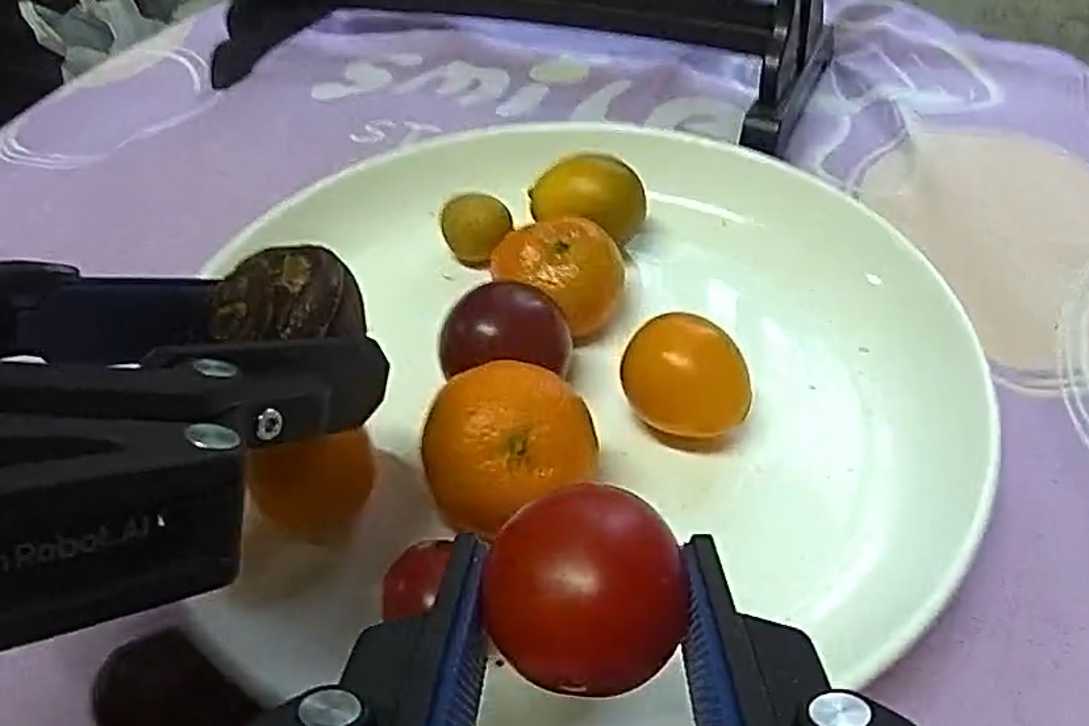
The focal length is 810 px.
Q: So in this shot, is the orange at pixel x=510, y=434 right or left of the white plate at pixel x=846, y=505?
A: left
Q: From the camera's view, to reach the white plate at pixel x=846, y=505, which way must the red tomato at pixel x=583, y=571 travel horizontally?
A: right
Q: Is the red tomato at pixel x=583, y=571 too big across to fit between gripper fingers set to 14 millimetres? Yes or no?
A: yes
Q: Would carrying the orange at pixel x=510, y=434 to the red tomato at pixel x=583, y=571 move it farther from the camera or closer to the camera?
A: closer
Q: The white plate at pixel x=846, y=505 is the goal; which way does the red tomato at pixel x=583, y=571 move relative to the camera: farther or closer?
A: farther
